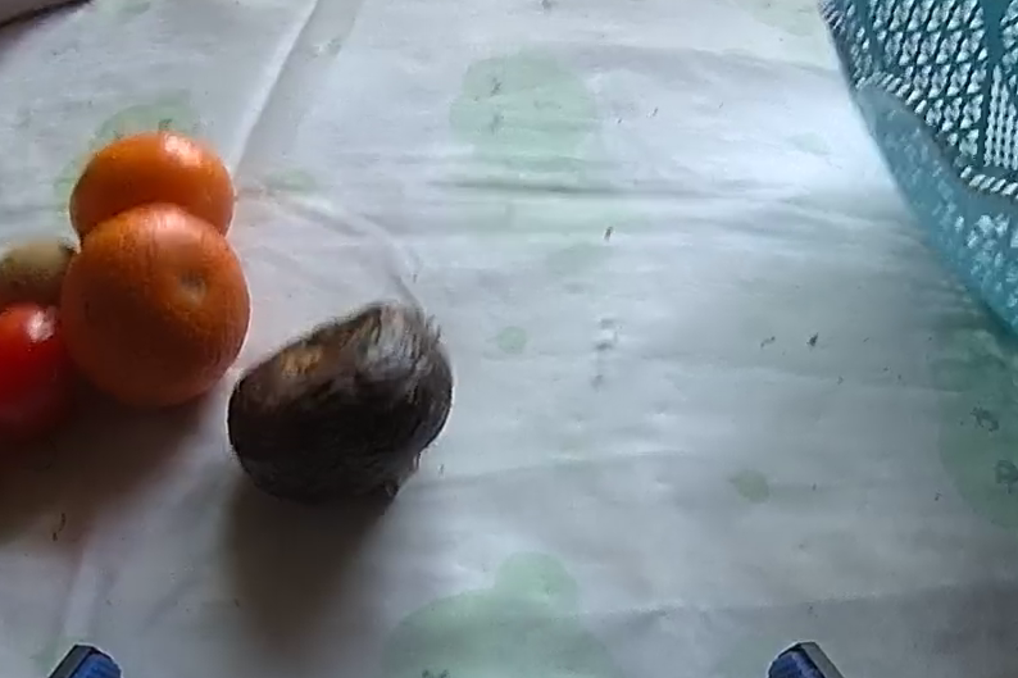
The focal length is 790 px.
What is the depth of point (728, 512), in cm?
13.4
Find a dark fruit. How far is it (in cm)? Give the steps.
Pixel: (341, 404)
Edge pixels: (246, 472), (448, 360)
Apparent size = √((448 − 246)² + (472 − 360)²) = 231 px
Real size ≈ 3.8 cm
Depth = focal length × real size / apparent size = 790 × 3.8 / 231 = 13.0 cm
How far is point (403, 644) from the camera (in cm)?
12.2
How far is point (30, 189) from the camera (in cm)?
19.0
